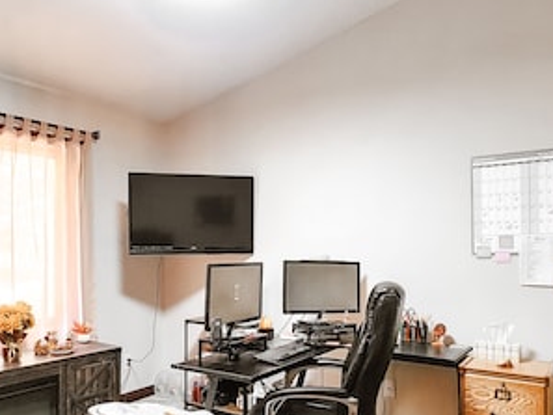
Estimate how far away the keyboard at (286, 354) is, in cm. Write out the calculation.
Edges: (259, 361), (307, 344)
Actual size ≈ 30.1 cm
Size in the image = sqrt((307 - 259)^2 + (361 - 344)^2) = 51 px
Focal length ≈ 520 px
Distance = focal length * actual size / size in the image = 520 * 30.1 / 51 = 306.9 cm
